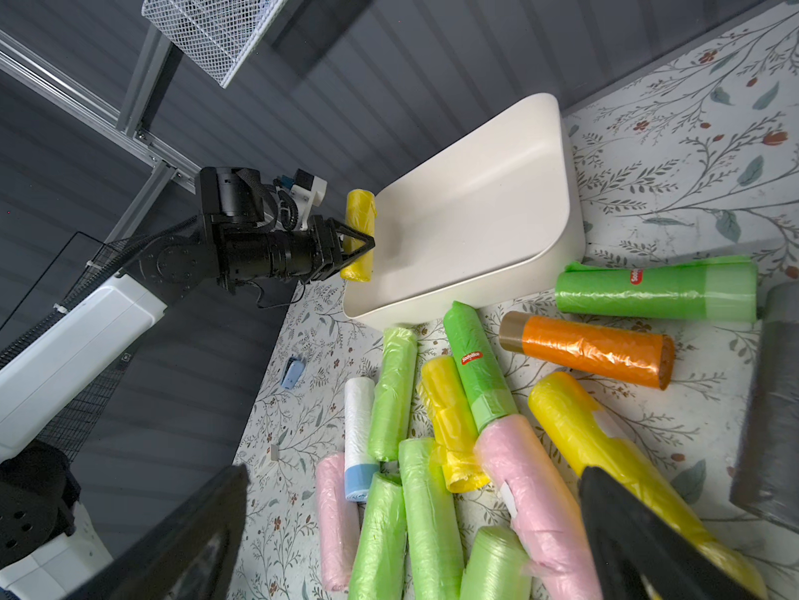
Pretend the robot grabs the dark grey roll at pixel (792, 486) and brings it to the yellow roll at pixel (439, 388). Does the gripper carry it left or right in the frame?
left
With respect to the image's vertical axis, is the dark grey roll at pixel (792, 486) displaced down or up from the orange roll at pixel (632, 357)?
down
Would getting the yellow roll at pixel (439, 388) to the dark grey roll at pixel (792, 486) involve moving it closer to the camera or farther from the camera?
closer
Assuming the camera doesn't move, which way should the orange roll at pixel (632, 357) be pushed sideways so it sits in the horizontal centre of the image?
left
